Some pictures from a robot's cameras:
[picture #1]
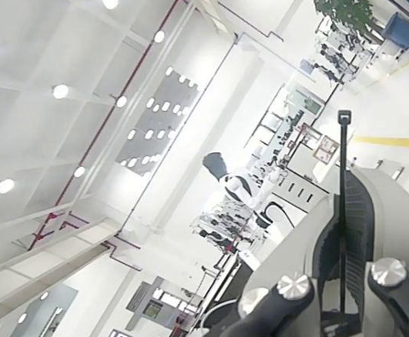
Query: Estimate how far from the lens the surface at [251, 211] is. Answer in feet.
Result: 9.8
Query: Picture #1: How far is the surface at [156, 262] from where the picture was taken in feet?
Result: 24.2
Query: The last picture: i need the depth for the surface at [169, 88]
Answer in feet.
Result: 25.3
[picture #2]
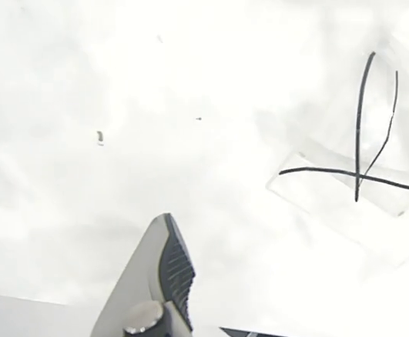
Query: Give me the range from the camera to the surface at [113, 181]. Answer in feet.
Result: 1.0
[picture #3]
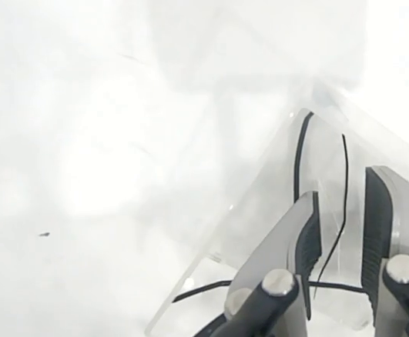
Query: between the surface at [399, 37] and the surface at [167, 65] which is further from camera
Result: surface at [167, 65]
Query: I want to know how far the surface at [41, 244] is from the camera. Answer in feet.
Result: 0.6
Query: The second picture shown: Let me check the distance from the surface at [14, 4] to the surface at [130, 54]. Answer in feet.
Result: 0.2
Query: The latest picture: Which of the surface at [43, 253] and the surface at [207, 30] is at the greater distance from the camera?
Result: surface at [43, 253]
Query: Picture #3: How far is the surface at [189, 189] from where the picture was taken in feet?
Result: 0.5
